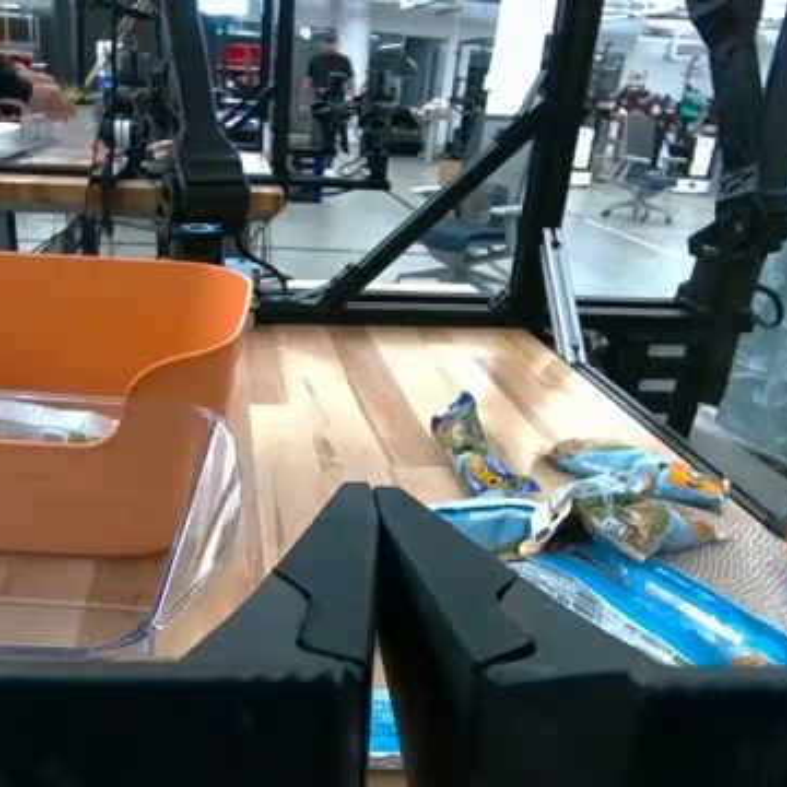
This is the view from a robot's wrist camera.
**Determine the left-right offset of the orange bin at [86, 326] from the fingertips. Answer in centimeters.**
17.9 cm to the left.

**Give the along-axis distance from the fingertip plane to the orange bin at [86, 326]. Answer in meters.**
0.400 m.

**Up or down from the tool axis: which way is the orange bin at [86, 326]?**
Down.

